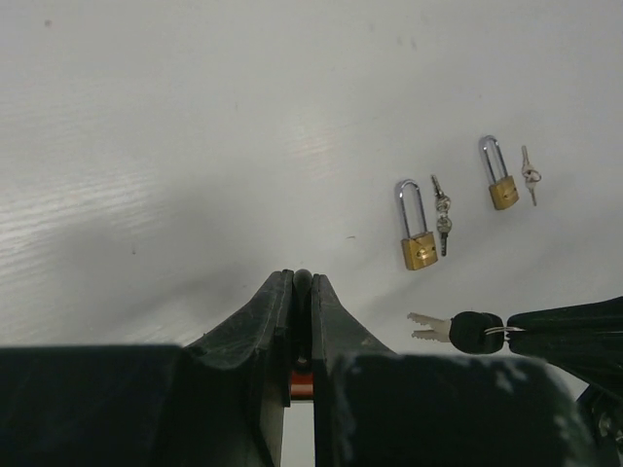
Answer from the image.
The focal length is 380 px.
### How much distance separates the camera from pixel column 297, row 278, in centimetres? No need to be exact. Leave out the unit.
13

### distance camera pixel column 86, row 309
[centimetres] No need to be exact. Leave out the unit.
20

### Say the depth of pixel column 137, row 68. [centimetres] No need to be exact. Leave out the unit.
22

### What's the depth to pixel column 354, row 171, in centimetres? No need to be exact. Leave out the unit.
30

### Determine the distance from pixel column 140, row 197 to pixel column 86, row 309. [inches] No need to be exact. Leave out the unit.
3

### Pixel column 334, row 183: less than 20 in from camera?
yes

